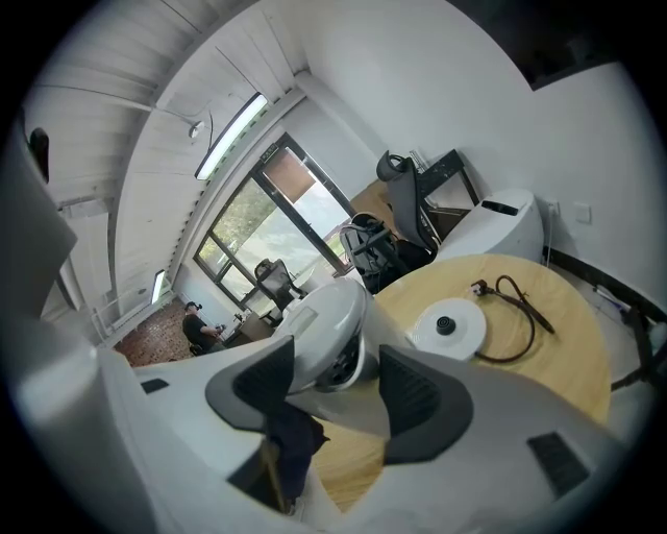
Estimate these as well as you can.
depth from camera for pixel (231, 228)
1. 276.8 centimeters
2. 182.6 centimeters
1.
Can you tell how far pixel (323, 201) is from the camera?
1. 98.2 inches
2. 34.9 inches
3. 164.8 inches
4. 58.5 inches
1.
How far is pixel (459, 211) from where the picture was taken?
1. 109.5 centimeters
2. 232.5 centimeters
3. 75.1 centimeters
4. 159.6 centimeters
1.
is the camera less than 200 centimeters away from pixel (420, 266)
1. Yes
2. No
1.
